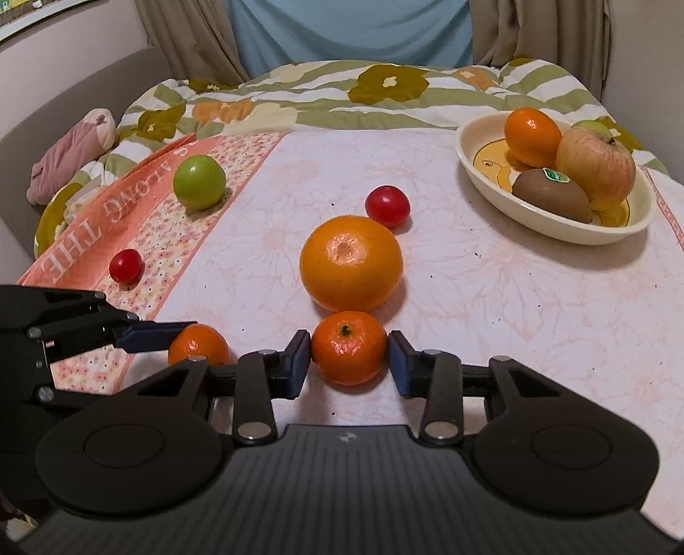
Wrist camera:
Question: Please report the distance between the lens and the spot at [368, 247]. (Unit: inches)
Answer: It's roughly 6.6 inches from the lens.

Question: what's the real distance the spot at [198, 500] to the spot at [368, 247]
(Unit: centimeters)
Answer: They're about 14.5 centimeters apart.

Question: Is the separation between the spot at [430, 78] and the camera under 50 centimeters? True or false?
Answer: false

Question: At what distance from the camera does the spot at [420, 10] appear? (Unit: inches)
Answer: It's about 42.2 inches away.

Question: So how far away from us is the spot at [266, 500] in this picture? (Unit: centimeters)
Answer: Depth: 3.7 centimeters.

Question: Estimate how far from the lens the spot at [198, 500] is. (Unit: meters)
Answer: It's 0.034 meters away.

